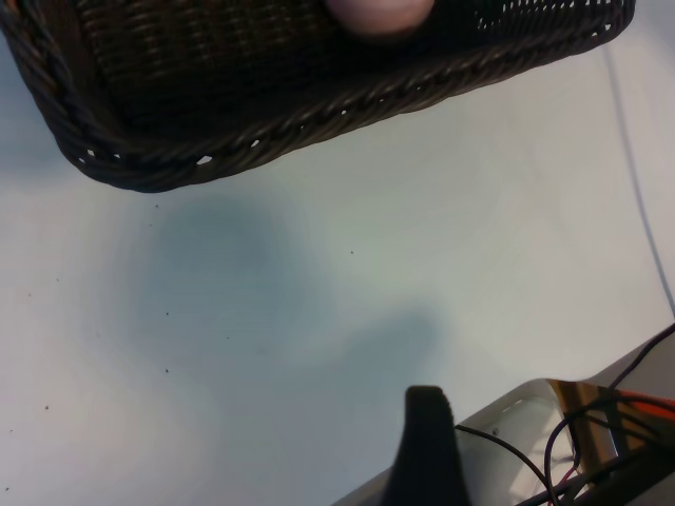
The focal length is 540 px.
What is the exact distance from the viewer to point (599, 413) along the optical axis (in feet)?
1.364

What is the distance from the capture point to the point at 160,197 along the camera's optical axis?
0.294 m

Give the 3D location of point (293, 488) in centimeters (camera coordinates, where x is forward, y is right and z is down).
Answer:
(32.1, -3.0, 14.6)

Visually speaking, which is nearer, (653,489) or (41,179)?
(41,179)

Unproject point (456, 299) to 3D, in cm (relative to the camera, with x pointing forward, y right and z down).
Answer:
(36.8, 7.5, 4.2)

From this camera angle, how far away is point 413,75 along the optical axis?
0.250m

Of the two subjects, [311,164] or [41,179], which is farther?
[311,164]

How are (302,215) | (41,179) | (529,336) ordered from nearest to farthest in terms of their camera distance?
(41,179) < (302,215) < (529,336)

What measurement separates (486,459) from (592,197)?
0.680 feet

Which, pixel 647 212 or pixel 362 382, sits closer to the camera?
pixel 362 382

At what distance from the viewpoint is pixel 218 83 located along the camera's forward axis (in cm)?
29.7

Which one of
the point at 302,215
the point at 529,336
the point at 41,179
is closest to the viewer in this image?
the point at 41,179

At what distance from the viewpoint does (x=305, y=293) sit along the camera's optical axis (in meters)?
0.326

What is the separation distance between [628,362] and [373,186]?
9.99 inches

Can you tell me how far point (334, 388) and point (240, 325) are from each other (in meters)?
0.071

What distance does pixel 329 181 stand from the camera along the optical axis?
333mm

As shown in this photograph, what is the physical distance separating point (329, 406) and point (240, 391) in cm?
5.6

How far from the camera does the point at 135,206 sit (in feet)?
0.948

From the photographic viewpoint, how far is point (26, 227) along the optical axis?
0.882 feet

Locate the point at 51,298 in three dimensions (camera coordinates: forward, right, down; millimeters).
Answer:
(273, -145, 30)

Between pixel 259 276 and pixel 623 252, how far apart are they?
29.0 centimetres

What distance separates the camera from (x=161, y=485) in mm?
292

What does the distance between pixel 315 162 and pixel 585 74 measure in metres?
0.231
